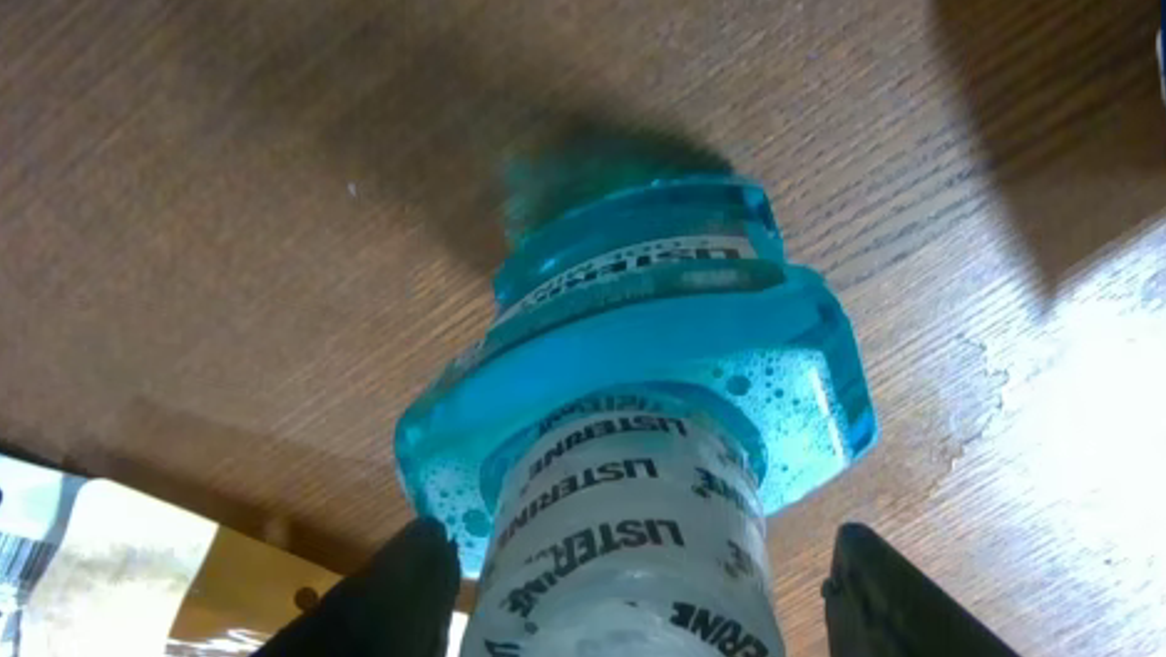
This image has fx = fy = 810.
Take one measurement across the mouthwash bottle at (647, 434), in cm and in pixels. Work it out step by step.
True size ≈ 7.1 cm
Edges: (396, 434), (873, 434)
Apparent size = 873 - 396 = 477 px
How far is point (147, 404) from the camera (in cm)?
25.8
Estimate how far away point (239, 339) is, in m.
0.252
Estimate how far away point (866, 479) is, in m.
0.261
